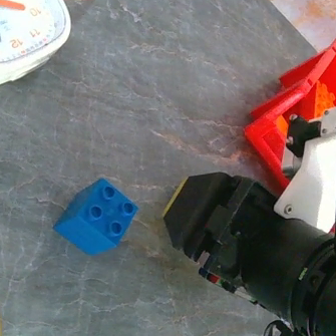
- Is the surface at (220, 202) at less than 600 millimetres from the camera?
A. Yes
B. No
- A. Yes
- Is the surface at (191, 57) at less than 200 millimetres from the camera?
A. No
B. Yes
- A. No
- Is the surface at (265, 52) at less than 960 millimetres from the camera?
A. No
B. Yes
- B. Yes
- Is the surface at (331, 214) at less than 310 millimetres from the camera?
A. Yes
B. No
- A. Yes
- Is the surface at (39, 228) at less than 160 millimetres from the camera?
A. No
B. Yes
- A. No
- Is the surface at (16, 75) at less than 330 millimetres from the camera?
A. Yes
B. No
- A. Yes
